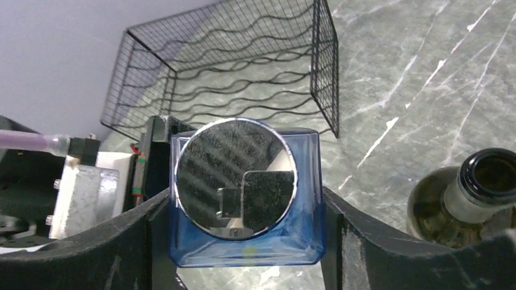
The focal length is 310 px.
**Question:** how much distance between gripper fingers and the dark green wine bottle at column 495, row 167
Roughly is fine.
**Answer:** 0.12 metres

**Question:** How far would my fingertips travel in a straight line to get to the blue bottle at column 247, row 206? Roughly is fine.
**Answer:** 0.04 metres

